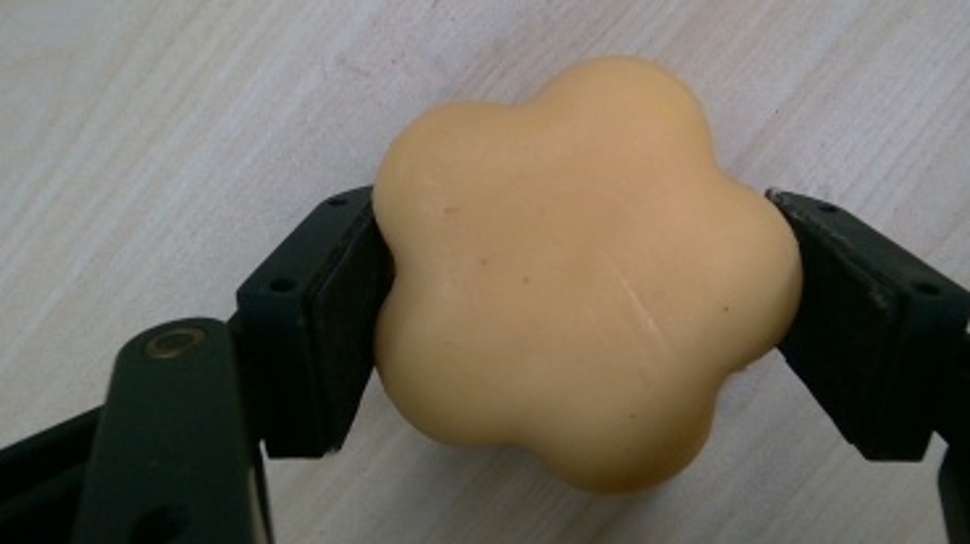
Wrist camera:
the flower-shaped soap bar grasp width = 57 mm
